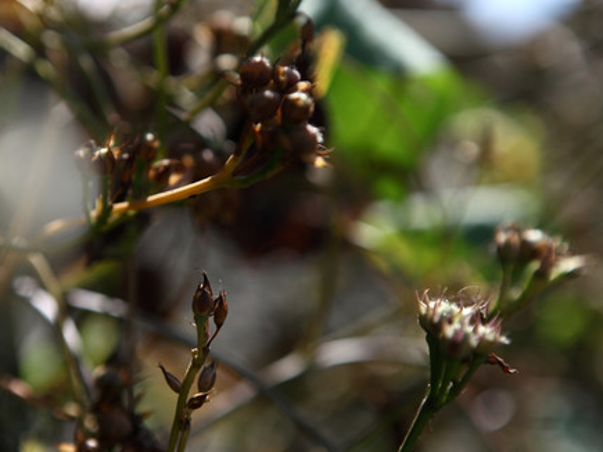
[request] Quick check: width of the cluster of dark buds at column 280, row 110?
[reply] around 1.0 centimetres
[request] Quick question, how long is the white flower cluster at column 460, row 326?
[reply] around 1.2 centimetres
[request] Can you estimate how long the cluster of dark buds at column 280, row 110 is?
[reply] around 1.6 centimetres
[request] how far apart the cluster of dark buds at column 280, row 110 and the white flower cluster at column 460, row 326
[reply] around 3.7 centimetres
